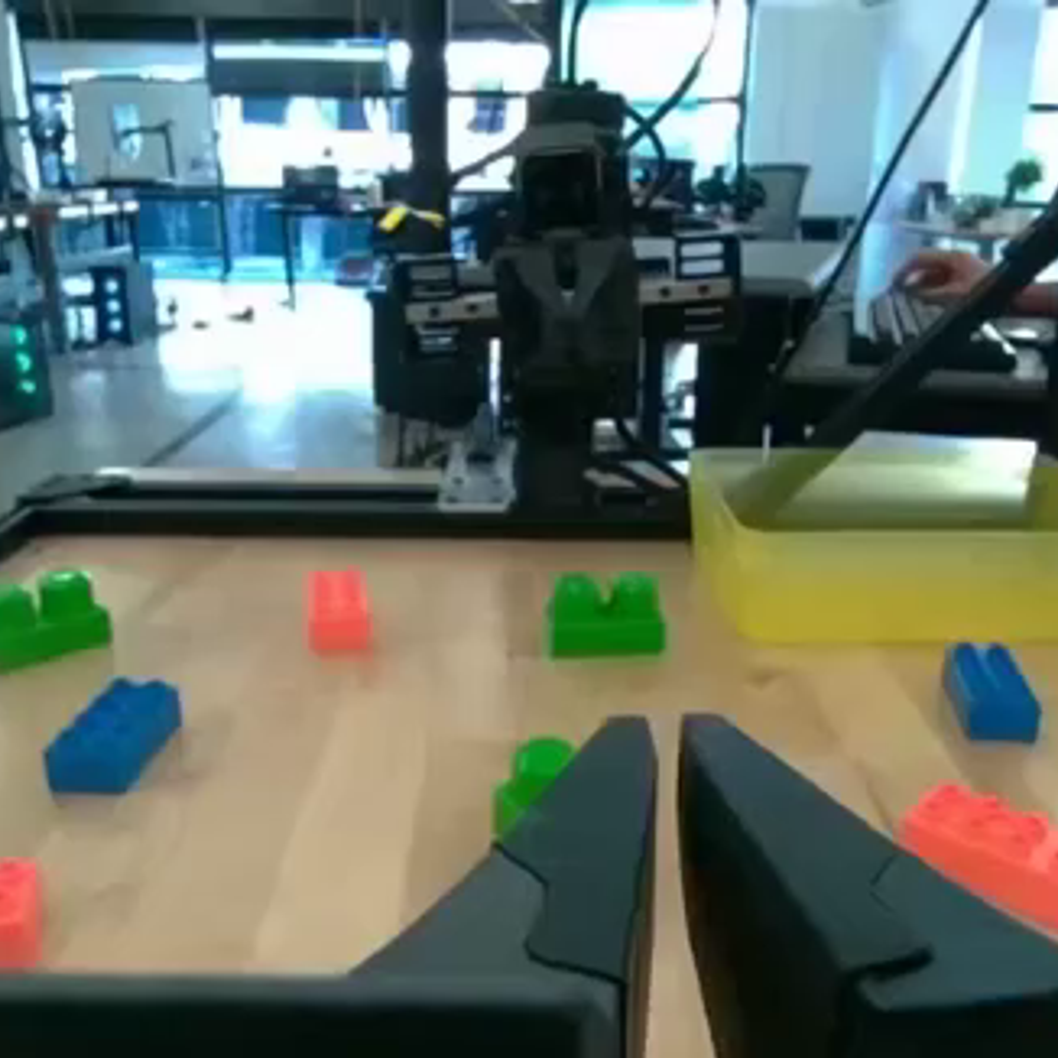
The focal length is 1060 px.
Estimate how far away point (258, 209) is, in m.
4.77
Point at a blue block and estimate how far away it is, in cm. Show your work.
Position in the image: (95, 761)
Opposite edges: (62, 794), (170, 686)
Apparent span = sqrt((170 - 62)**2 + (794 - 686)**2) = 153 px
True span ~ 6.4 cm
Depth = focal length * true span / apparent span = 1060 * 6.4 / 153 = 44.3 cm
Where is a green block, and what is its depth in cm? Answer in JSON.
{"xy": [30, 631], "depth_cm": 53.6}
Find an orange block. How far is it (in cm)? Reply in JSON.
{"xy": [1027, 861], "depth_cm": 36.8}
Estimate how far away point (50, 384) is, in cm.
453.7
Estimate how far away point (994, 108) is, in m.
4.70
